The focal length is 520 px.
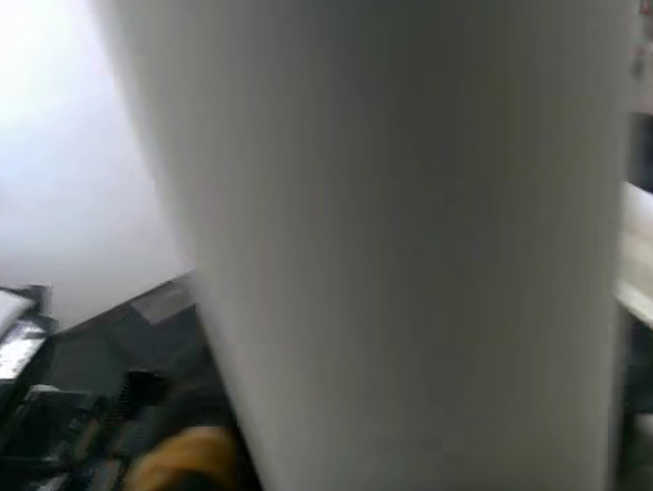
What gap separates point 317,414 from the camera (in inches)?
2.47

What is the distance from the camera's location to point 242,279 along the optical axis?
59mm

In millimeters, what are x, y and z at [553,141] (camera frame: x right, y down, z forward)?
(20, -9, 45)

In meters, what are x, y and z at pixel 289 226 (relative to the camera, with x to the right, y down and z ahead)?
(-0.004, -0.002, 0.053)

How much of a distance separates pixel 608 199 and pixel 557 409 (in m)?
0.025

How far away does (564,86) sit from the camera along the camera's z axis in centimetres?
4.3

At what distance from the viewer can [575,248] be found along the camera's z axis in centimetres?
4.9

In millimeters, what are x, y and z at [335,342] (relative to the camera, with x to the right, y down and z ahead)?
(1, 11, 57)

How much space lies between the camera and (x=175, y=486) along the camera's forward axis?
0.214 feet

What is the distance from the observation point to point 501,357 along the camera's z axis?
5.4 cm

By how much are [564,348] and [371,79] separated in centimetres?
3.5

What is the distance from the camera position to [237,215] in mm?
55

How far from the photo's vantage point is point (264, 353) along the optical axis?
0.063 metres

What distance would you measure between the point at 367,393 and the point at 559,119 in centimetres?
3.5

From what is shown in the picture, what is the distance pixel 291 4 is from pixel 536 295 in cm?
3.6

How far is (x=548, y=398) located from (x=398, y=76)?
0.039m

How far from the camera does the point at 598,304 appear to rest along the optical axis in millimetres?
53

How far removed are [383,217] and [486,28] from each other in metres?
0.019
